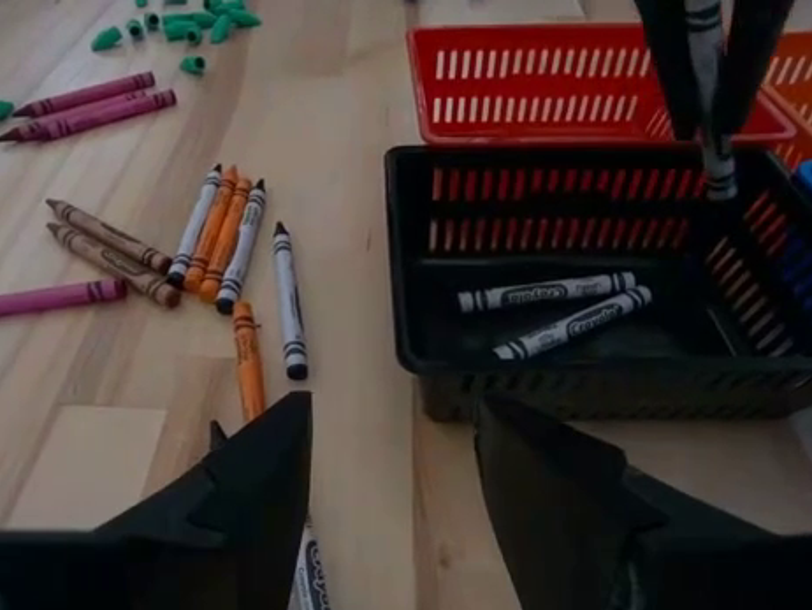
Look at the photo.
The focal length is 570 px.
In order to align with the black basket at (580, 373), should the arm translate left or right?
right
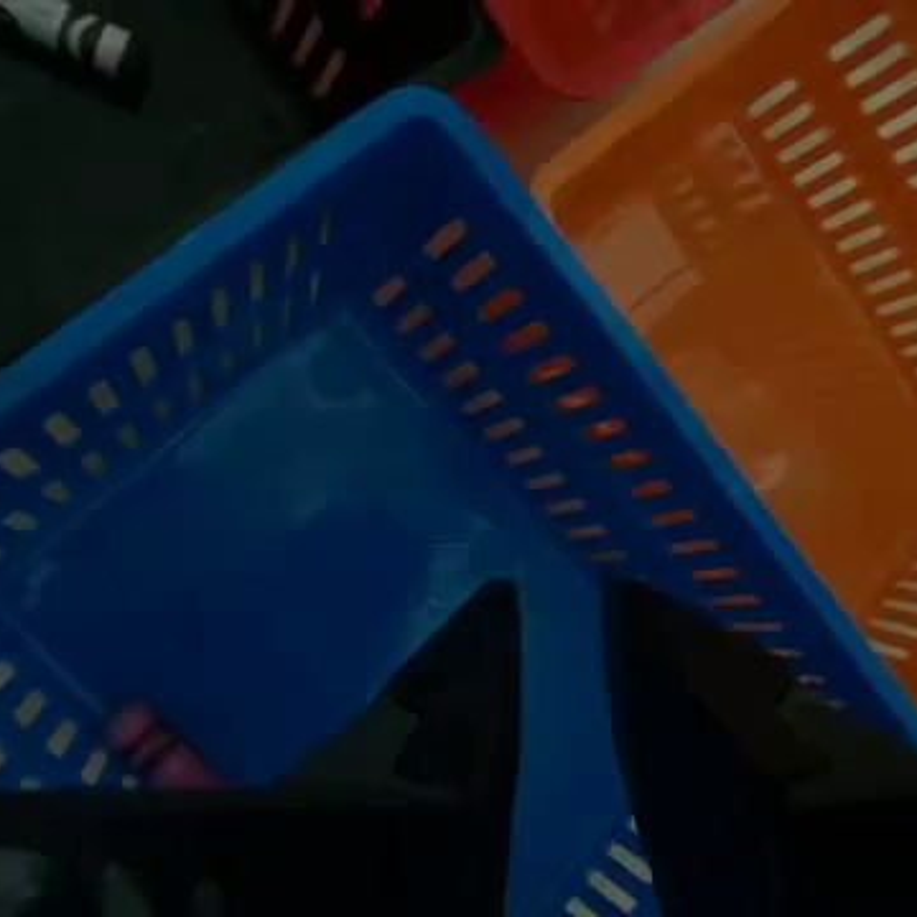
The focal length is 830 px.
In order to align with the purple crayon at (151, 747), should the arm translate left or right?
left
